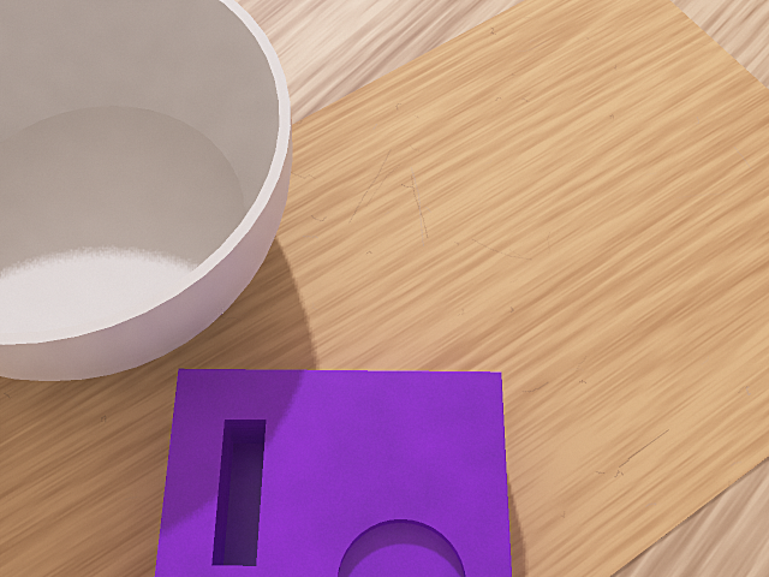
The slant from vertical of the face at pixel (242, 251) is 1°.
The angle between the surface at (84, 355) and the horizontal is 86°.
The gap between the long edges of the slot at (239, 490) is 1.6 cm.
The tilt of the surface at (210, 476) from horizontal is 0°.
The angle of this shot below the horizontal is 62°.
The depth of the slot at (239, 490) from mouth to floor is 2.7 cm.
